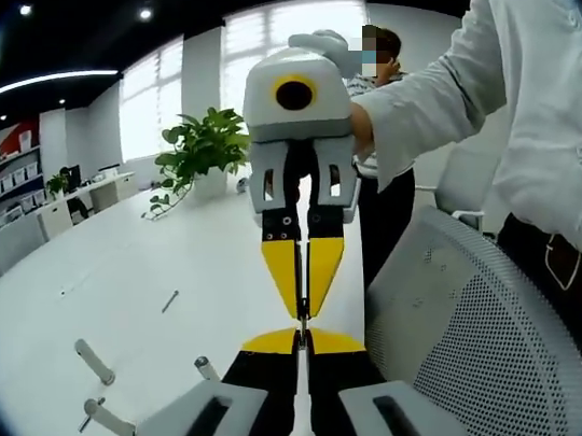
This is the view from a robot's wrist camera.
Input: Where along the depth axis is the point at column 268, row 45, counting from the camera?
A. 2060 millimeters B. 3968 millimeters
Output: A.
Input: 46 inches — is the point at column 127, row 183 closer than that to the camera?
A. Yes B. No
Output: B.
